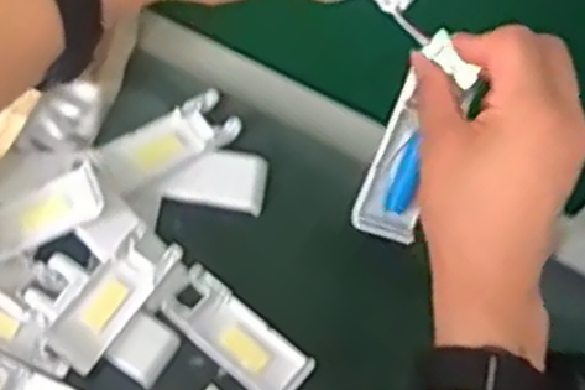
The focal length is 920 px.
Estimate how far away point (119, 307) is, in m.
0.591
